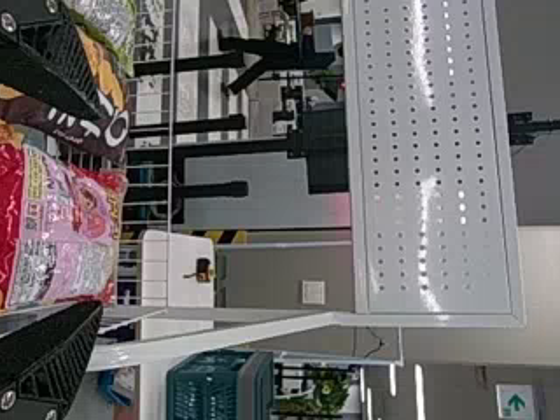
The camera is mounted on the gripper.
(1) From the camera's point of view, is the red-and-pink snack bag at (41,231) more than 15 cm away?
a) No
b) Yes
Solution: b) Yes
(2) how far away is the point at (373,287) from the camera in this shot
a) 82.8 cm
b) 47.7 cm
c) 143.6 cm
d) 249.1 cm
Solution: b) 47.7 cm
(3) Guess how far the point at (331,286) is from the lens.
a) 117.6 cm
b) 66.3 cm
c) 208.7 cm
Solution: c) 208.7 cm
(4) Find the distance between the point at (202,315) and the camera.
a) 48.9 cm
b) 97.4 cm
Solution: a) 48.9 cm
